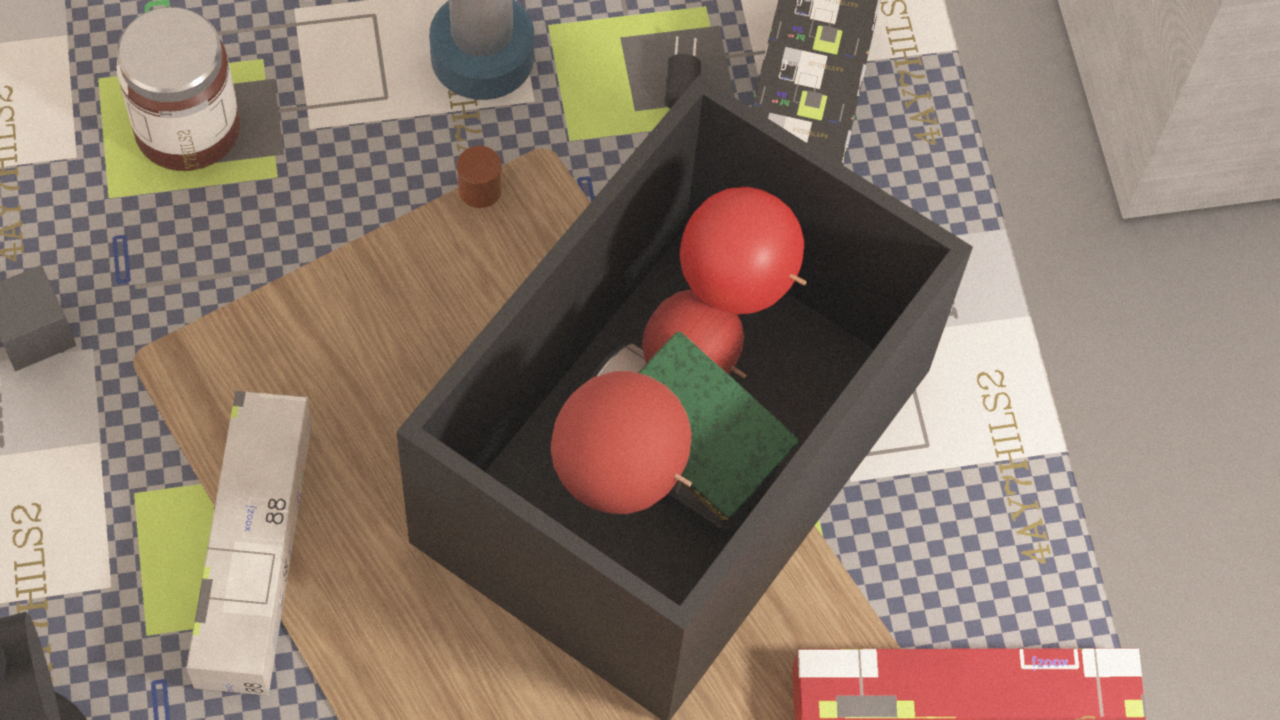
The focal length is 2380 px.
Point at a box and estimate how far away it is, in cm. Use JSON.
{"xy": [250, 544], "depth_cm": 145.4}
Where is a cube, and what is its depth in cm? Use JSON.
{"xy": [32, 319], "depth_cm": 151.5}
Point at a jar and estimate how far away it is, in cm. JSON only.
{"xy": [178, 89], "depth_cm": 152.8}
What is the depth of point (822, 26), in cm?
161.1
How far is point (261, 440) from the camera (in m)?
1.485
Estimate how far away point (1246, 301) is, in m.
2.516
